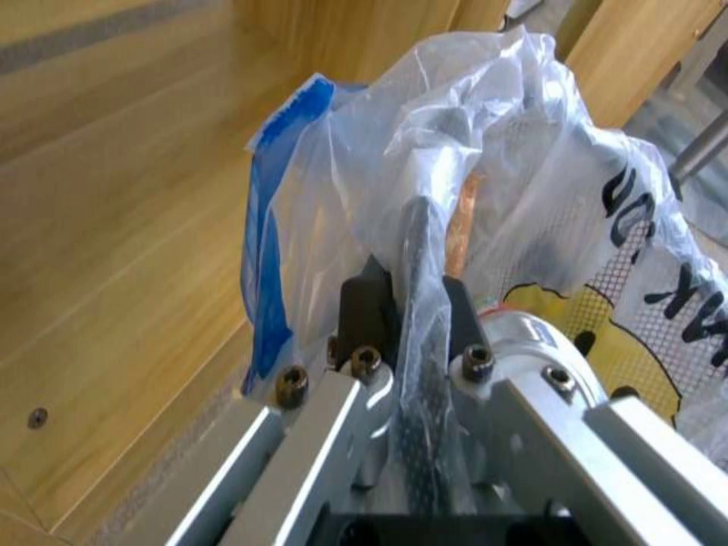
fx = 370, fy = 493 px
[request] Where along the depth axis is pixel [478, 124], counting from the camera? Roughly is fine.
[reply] I'd say 0.16 metres.
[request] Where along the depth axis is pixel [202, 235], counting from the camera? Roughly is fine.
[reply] I'd say 0.46 metres.
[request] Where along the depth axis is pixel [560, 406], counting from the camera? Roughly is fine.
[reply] I'd say 0.08 metres.
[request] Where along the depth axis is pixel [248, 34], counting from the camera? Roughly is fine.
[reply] I'd say 0.68 metres.
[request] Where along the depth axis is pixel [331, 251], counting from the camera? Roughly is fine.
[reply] I'd say 0.17 metres.
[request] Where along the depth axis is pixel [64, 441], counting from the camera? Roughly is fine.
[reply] I'd say 0.33 metres.
